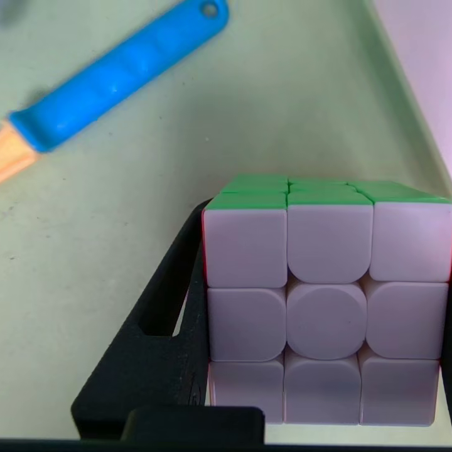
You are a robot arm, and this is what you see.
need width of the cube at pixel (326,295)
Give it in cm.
2.0 cm.

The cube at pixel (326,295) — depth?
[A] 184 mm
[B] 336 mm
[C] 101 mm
[C]

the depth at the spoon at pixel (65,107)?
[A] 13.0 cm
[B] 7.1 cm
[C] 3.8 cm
[A]

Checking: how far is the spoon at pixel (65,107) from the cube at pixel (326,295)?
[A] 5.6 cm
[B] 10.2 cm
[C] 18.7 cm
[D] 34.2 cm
[B]

